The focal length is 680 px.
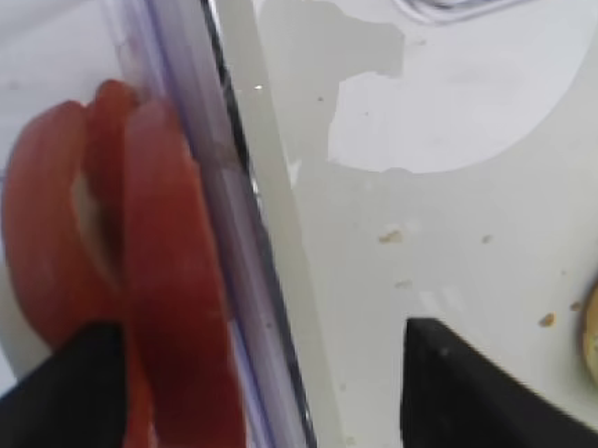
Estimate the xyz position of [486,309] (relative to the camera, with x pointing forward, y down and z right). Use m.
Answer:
(0.199, 0.024, 0.054)

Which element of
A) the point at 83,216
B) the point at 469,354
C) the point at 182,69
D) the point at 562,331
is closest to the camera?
the point at 469,354

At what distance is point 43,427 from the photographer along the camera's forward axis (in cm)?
8.4

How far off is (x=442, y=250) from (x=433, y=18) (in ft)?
0.30

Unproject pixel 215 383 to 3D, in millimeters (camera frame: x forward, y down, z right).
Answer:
(120, 28, -15)

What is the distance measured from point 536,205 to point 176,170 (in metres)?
0.11

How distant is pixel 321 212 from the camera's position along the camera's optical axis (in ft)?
0.58

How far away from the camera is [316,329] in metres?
0.20

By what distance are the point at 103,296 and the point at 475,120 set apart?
0.335 feet

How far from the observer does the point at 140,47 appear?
0.508 feet

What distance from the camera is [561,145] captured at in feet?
0.58

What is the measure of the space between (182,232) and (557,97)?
0.11m

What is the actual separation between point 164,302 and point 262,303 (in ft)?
0.26

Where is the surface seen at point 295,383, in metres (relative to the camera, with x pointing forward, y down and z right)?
(0.200, 0.047, -0.001)

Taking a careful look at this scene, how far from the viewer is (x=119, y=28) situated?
15.2 centimetres

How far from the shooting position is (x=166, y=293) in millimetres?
111

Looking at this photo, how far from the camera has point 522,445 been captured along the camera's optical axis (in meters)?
0.08

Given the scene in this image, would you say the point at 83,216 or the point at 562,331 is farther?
the point at 562,331

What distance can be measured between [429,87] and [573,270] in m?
0.07

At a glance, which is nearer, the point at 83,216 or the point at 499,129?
the point at 83,216

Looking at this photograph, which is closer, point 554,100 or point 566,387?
point 554,100

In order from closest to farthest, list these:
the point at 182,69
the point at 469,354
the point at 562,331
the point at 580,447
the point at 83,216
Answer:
1. the point at 580,447
2. the point at 469,354
3. the point at 83,216
4. the point at 182,69
5. the point at 562,331

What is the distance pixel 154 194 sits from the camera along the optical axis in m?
0.11
